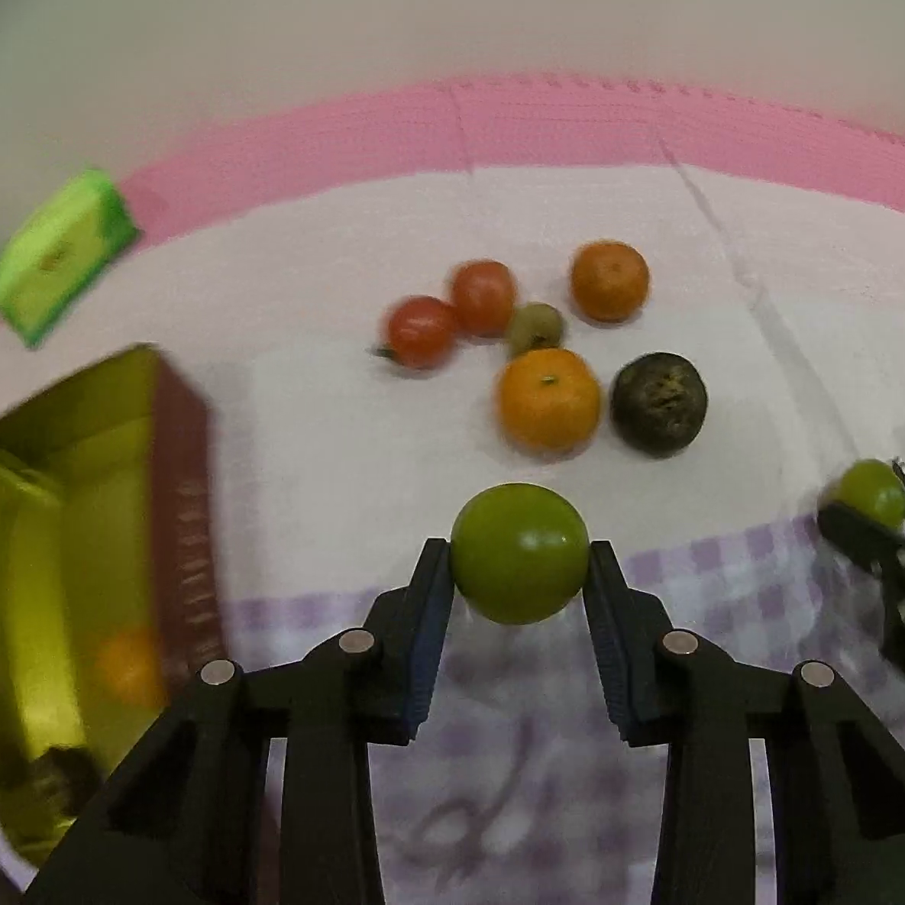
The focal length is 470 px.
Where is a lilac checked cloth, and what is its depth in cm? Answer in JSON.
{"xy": [519, 796], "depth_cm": 13.0}
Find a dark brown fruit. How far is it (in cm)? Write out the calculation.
Pixel: (659, 399)
Endpoints: (636, 360), (680, 448)
Size in the image = √((680 - 636)² + (448 - 360)²) = 98 px
Actual size ≈ 4.0 cm
Depth = focal length · actual size / size in the image = 470 · 4.0 / 98 = 19.2 cm
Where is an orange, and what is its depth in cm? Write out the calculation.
Pixel: (549, 399)
Endpoints: (497, 400), (601, 400)
Size in the image = 601 - 497 = 104 px
Actual size ≈ 3.9 cm
Depth = focal length · actual size / size in the image = 470 · 3.9 / 104 = 17.6 cm
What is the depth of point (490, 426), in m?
0.193
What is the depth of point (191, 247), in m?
0.243
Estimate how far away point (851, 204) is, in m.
0.296
